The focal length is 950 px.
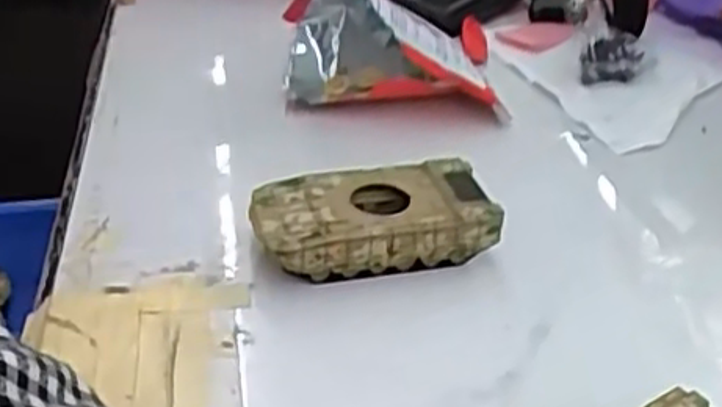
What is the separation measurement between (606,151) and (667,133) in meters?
0.04

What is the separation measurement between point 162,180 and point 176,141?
0.07 meters

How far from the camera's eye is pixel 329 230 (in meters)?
0.37

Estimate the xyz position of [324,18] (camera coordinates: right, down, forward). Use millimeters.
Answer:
(-19, -100, 514)

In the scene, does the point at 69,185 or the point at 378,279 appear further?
the point at 69,185

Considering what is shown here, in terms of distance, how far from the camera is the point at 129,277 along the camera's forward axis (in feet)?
1.22

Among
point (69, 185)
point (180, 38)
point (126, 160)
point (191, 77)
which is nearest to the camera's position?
point (69, 185)

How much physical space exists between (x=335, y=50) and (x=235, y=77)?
0.24 meters

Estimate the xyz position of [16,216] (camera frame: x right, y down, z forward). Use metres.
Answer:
(-0.245, 0.009, 0.679)

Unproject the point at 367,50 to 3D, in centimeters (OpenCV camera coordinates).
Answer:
(0.4, -8.6, 53.7)

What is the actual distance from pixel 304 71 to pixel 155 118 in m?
0.33

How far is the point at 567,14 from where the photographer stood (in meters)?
0.59

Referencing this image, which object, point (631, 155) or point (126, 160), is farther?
point (126, 160)

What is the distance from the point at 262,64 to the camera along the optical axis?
29.34 inches

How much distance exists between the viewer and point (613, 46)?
541 millimetres

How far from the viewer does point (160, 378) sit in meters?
0.33

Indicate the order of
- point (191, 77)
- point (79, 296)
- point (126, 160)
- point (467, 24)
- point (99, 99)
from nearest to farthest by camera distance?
point (79, 296), point (99, 99), point (467, 24), point (191, 77), point (126, 160)

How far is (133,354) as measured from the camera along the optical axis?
341 millimetres

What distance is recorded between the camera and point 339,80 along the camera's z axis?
0.51 m

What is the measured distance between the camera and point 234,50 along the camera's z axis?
71.8 centimetres

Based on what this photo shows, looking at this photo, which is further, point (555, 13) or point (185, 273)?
point (555, 13)

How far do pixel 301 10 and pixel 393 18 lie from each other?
57 mm

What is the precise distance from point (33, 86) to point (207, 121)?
0.728 ft
